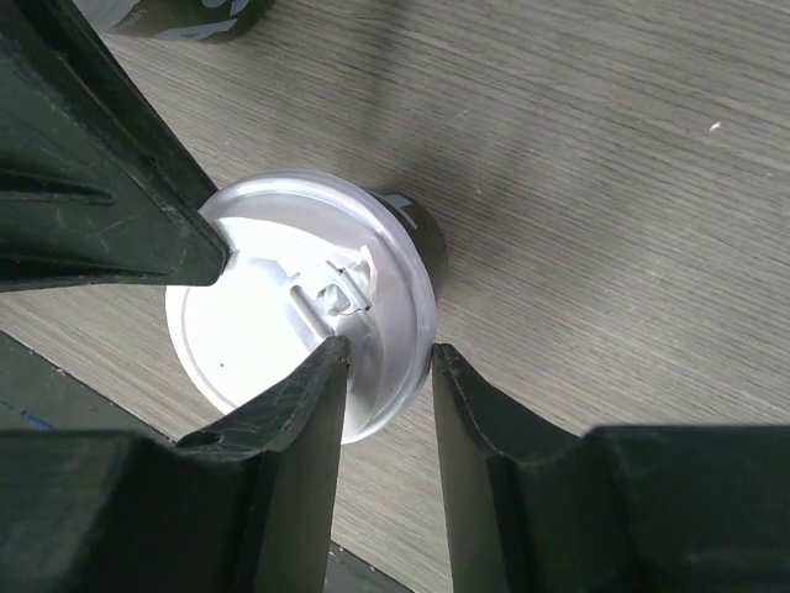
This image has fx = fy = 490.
the white lid at 325,264 forward separation from the fingertips along the gripper's pointing direction (millimetres): 10
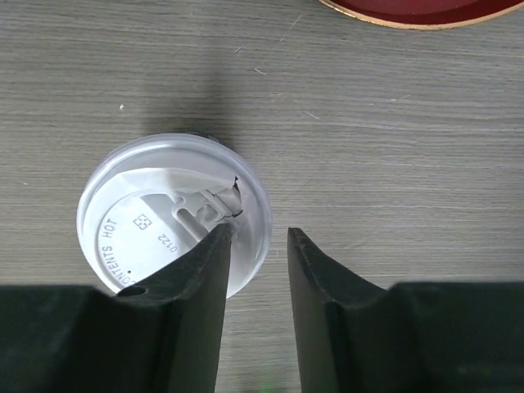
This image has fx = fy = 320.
the white lid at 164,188 forward separation from the fingertips along the gripper's pointing direction (millimetres): 8
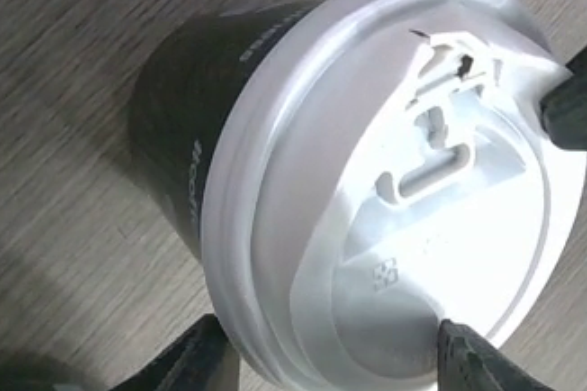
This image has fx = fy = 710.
the white sip lid at 391,193 forward separation from the fingertips along the gripper's pointing direction (millimetres): 7
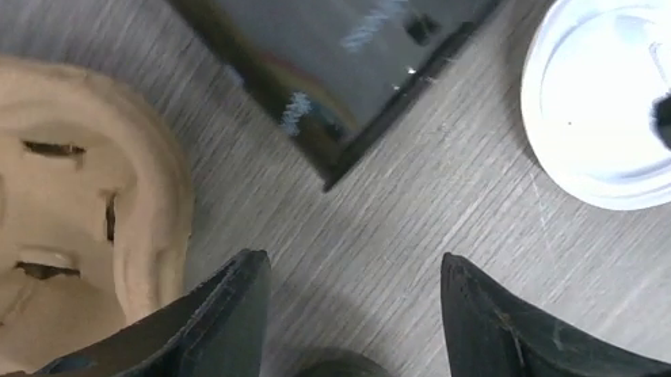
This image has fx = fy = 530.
the white sip lid at 658,19 forward separation from the fingertips along the gripper's pointing direction (millimetres): 93
